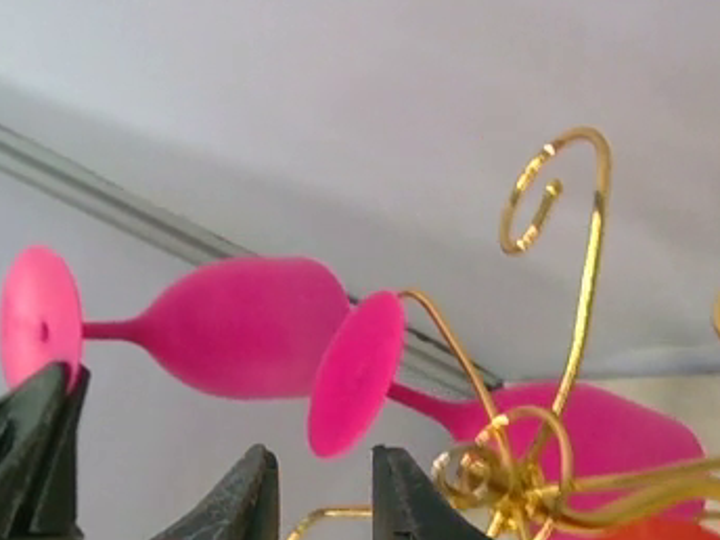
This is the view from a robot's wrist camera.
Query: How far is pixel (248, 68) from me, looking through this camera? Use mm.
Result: 512 millimeters
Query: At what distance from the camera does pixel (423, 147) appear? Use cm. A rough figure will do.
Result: 53 centimeters
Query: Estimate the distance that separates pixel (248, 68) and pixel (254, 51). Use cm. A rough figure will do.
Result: 2 centimeters
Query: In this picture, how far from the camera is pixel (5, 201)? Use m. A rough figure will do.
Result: 0.76 meters
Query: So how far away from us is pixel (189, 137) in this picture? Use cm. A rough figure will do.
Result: 63 centimeters
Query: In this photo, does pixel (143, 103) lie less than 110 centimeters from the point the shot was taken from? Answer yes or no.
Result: Yes
